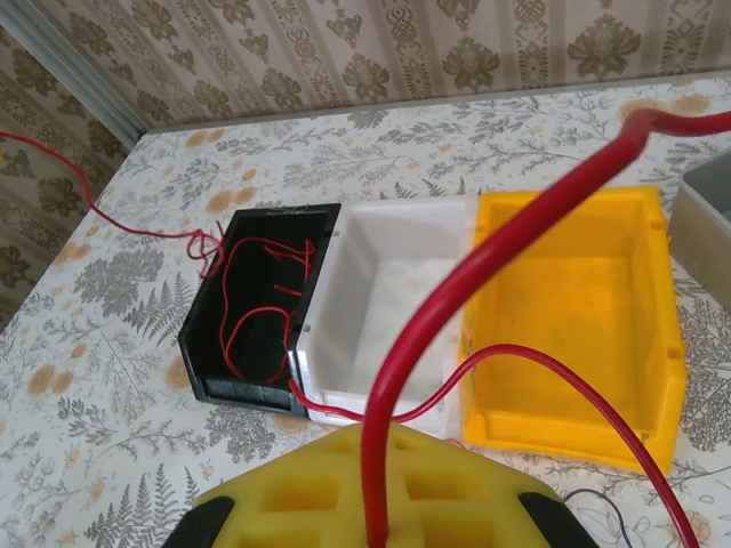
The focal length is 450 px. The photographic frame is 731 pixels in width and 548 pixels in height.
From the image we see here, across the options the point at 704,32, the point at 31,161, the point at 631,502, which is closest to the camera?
the point at 631,502

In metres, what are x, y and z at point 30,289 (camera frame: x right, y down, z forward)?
(-0.550, 0.026, 0.716)

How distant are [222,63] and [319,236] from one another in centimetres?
39.1

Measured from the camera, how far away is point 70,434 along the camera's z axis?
0.471m

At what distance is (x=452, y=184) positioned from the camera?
47.0 centimetres

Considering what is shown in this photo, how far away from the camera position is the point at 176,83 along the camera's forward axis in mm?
718

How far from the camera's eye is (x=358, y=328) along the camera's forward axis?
1.320 feet

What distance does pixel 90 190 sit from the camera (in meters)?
0.790

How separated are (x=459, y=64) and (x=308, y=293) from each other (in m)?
0.361

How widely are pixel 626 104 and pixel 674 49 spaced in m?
0.076

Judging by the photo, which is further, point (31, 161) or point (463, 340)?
point (31, 161)

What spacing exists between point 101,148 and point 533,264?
0.784 metres

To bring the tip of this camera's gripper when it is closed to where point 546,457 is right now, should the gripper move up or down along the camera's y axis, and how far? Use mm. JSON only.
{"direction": "down", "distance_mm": 92}

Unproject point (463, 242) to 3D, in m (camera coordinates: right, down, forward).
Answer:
(0.071, -0.023, 0.338)

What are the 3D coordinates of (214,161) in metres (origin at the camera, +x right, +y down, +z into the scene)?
(-0.229, -0.166, 0.658)

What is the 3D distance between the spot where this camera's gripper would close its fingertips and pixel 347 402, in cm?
24.9

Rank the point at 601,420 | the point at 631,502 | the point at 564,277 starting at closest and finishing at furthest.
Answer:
the point at 631,502
the point at 601,420
the point at 564,277

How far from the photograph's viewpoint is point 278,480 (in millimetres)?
69

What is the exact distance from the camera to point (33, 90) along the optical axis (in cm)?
69.9

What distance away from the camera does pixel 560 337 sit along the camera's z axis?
0.343m

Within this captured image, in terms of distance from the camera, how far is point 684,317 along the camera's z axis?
322mm

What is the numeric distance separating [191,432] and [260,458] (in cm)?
8.6

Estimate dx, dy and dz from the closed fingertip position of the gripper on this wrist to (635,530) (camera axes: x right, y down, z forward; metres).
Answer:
(0.162, 0.121, 0.176)

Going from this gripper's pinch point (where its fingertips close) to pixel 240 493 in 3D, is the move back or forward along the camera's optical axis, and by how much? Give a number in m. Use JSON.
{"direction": "back", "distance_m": 0.029}

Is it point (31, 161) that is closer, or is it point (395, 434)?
point (395, 434)

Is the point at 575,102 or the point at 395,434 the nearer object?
the point at 395,434

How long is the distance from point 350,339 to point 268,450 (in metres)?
0.118
